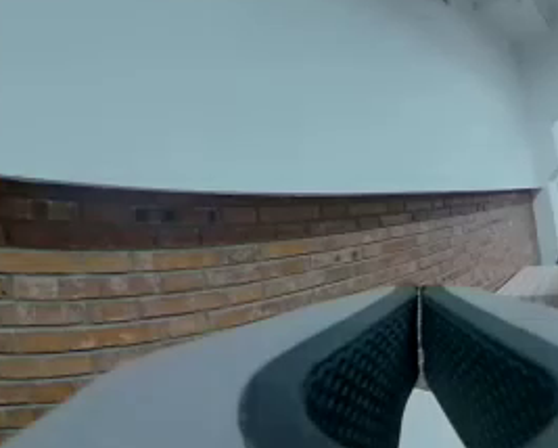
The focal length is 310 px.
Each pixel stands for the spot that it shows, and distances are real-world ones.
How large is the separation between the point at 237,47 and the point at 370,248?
2.989ft

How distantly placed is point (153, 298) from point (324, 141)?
0.677 meters

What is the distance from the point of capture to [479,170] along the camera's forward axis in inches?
62.89

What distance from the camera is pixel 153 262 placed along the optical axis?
2.978 feet

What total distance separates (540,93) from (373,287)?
9.163 ft

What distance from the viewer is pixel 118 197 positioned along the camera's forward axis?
2.834ft

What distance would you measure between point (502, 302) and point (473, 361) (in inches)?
0.83

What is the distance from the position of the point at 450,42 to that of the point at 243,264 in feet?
5.760

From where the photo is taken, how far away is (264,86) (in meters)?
0.913

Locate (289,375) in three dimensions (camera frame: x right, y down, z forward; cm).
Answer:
(0.1, 3.4, 7.4)

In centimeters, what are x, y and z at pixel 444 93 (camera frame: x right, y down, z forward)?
(87.3, -70.1, 144.8)

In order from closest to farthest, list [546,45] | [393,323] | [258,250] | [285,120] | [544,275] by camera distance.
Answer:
[393,323], [285,120], [258,250], [544,275], [546,45]

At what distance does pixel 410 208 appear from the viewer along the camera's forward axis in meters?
1.449

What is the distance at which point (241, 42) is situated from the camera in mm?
871

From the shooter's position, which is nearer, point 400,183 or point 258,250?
point 258,250

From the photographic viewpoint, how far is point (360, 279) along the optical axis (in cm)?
126.1

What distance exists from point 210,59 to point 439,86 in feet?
4.101

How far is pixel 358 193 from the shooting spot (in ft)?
3.594

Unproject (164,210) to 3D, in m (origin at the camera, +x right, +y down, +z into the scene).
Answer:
(-0.315, -0.029, 0.924)

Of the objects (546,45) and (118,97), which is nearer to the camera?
(118,97)

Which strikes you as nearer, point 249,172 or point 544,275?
point 249,172

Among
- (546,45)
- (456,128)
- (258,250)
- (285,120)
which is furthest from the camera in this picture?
(546,45)

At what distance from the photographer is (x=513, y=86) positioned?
2.152 metres
